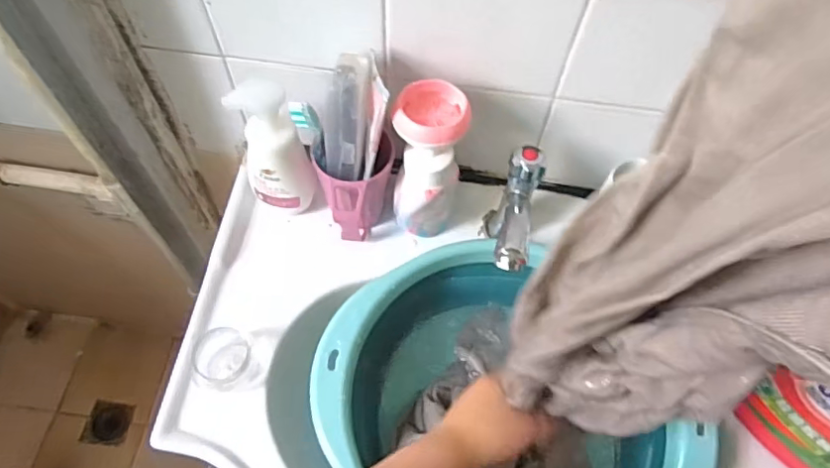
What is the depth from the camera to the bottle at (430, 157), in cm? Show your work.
Edge pixels: (438, 79), (408, 232)
Physical size parallel to the image plane ≈ 14.8 cm
Size in pixels = √((438 − 408)² + (232 − 79)²) = 156 px
Focal length ≈ 560 px
Distance = focal length × physical size ÷ size in pixels = 560 × 14.8 ÷ 156 = 53.1 cm
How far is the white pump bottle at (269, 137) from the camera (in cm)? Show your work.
Edge pixels: (246, 79), (296, 214)
Physical size parallel to the image plane ≈ 13.4 cm
Size in pixels = √((296 − 246)² + (214 − 79)²) = 144 px
Distance = focal length × physical size ÷ size in pixels = 560 × 13.4 ÷ 144 = 52.1 cm
